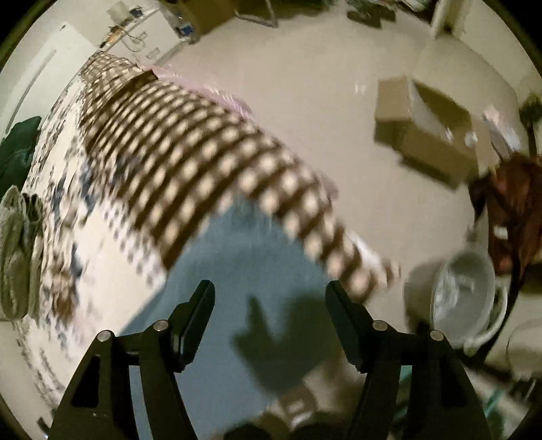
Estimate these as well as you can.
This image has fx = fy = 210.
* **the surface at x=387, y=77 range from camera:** 57.7cm.
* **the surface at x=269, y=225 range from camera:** 17.1cm.
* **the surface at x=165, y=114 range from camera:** 19.1cm.
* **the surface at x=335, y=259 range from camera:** 16.6cm.
